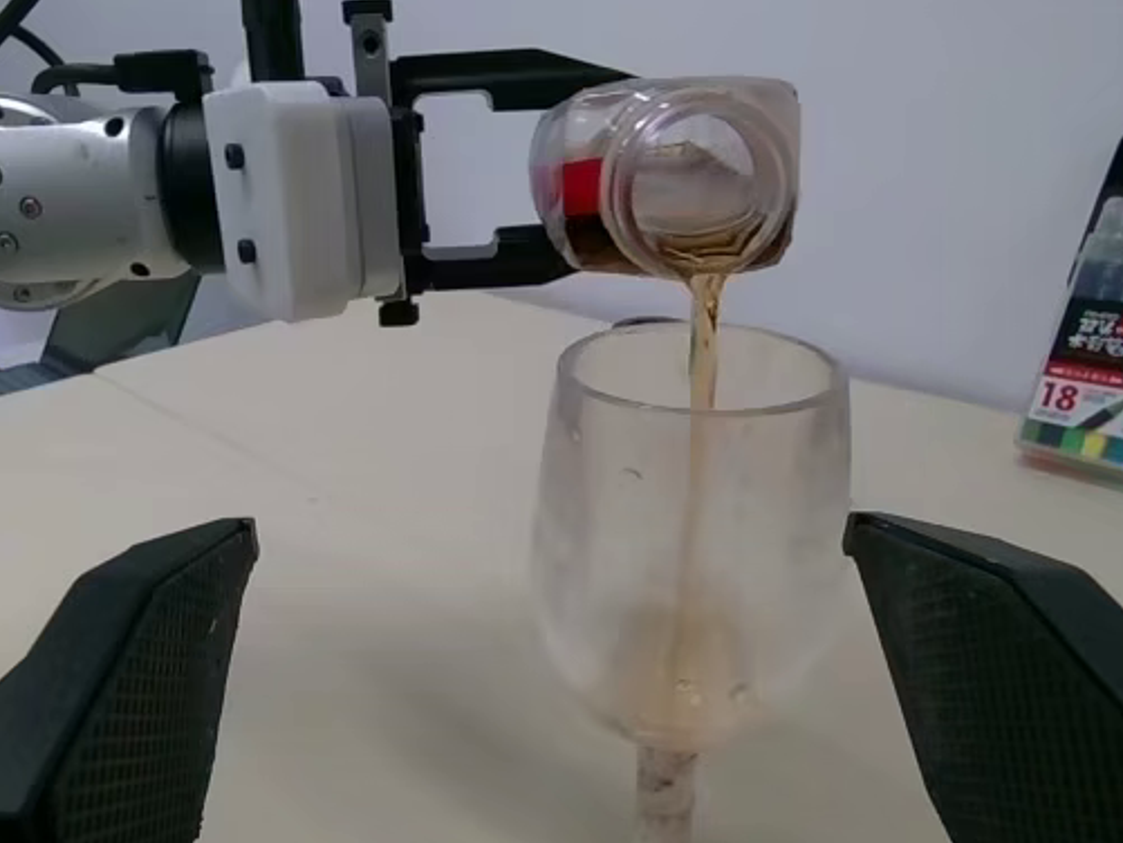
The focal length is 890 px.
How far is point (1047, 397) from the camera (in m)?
0.50
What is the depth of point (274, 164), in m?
0.17
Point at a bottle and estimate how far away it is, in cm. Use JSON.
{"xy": [666, 180], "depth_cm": 17.8}
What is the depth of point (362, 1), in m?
0.21
